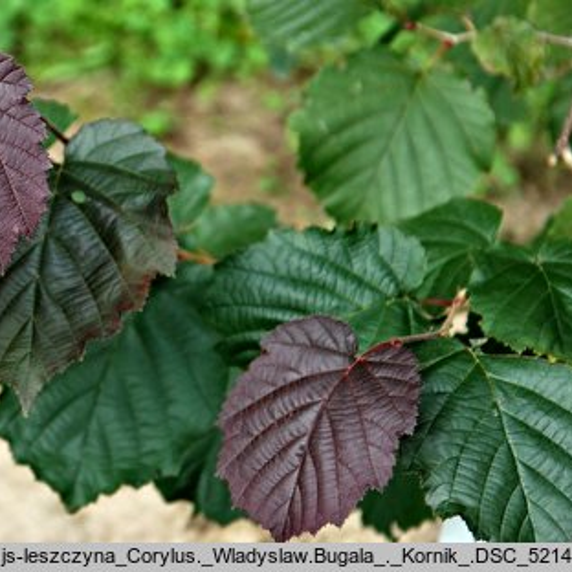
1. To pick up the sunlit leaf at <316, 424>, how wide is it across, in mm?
Close to 56 millimetres.
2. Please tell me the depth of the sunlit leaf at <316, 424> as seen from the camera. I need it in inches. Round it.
Looks like 20 inches.
